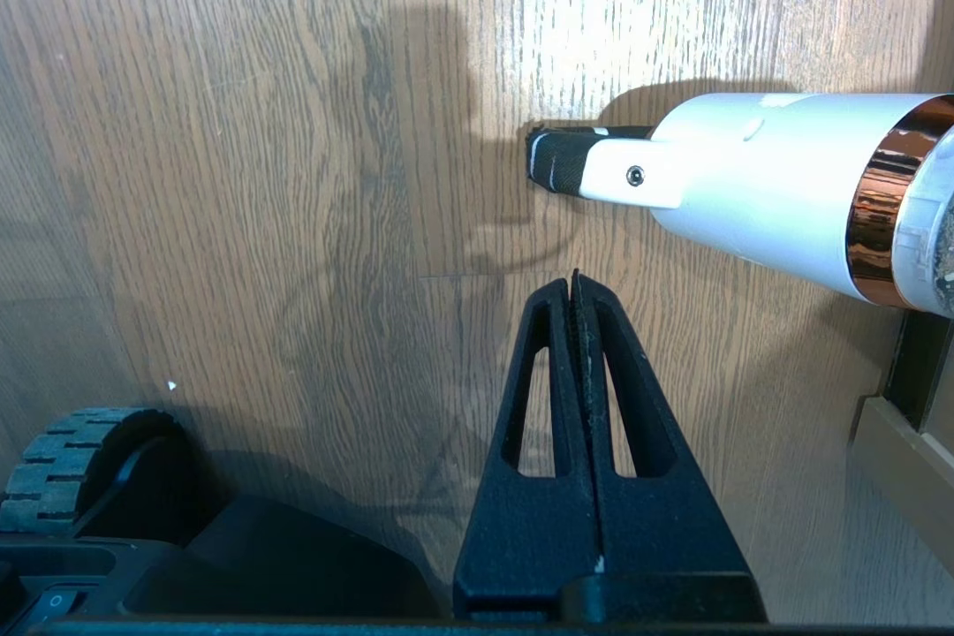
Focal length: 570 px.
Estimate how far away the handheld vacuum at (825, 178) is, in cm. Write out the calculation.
Physical size ≈ 7.0 cm
Edges: (800, 278), (848, 94)
Size in pixels = √((848 − 800)² + (278 − 94)²) = 190 px
Depth = focal length × physical size ÷ size in pixels = 570 × 7.0 ÷ 190 = 21.0 cm
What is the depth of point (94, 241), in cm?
42.3
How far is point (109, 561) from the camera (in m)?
0.320
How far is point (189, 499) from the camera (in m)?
0.491
